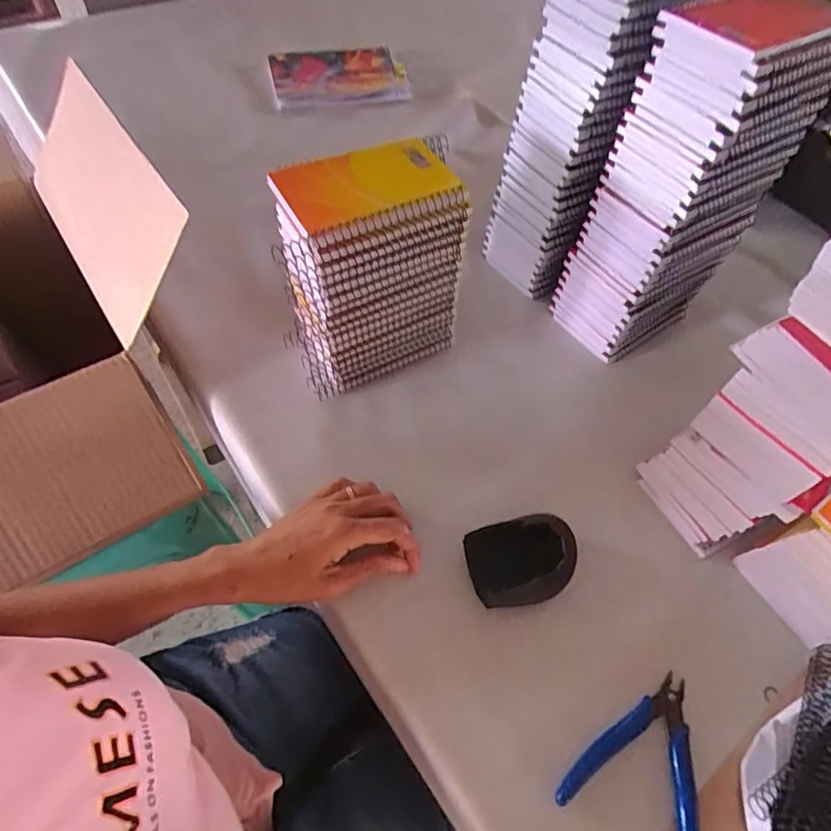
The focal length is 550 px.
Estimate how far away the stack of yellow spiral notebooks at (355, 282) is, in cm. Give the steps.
Endpoints: (355, 150), (400, 370)
True size ≈ 19.7 cm
Size in the image = sqrt((400 - 355)^2 + (370 - 150)^2) = 225 px
Depth = focal length * true size / size in the image = 550 * 19.7 / 225 = 48.2 cm
